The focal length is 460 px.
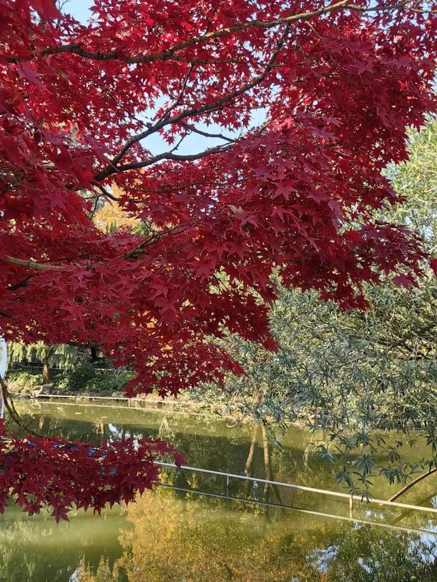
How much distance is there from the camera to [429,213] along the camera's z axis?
469 centimetres

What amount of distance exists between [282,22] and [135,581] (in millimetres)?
4736

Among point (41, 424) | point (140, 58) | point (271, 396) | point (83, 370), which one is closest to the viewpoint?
point (140, 58)

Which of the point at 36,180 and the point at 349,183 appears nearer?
the point at 36,180

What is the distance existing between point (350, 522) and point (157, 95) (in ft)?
17.6

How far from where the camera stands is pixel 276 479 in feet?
25.1

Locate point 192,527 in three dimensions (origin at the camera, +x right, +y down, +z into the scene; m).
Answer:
(-0.33, 2.92, 5.68)

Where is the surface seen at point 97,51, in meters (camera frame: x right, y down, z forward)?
(-0.70, -1.39, 2.66)

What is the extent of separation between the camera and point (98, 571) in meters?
4.57

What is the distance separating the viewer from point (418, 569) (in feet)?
15.0

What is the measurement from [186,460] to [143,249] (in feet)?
23.0

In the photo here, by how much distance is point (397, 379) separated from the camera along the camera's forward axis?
410 centimetres

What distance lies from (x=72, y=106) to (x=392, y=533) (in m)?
5.60

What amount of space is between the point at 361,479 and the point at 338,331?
51.0 inches

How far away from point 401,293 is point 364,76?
8.51 feet

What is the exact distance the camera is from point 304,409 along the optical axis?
526 cm

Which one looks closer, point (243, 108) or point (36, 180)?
point (36, 180)

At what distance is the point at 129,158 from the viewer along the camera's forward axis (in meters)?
3.70

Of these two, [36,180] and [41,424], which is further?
[41,424]

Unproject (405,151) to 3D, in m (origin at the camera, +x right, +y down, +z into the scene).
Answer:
(1.17, -0.87, 2.88)

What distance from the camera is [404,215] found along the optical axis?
4.88 meters

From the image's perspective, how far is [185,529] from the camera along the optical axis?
5.61 meters

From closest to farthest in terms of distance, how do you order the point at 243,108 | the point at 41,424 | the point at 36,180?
the point at 36,180
the point at 243,108
the point at 41,424
